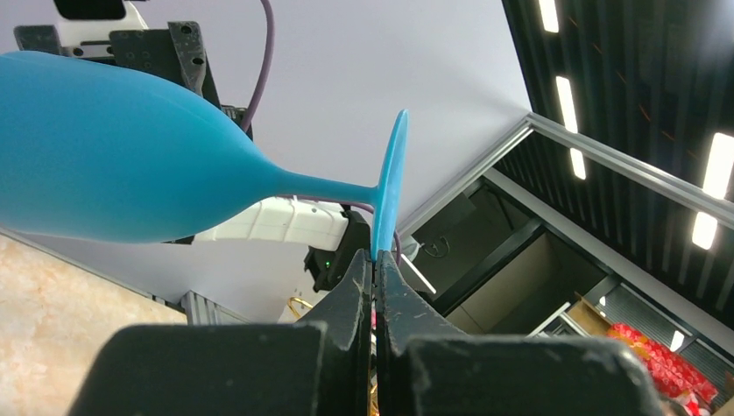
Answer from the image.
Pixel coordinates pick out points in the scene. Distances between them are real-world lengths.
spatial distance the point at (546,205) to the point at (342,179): 156.4 inches
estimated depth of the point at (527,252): 159.9 inches
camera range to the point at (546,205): 167.2 inches
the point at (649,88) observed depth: 79.8 inches
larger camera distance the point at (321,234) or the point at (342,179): the point at (342,179)
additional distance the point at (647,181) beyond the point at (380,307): 26.2 inches
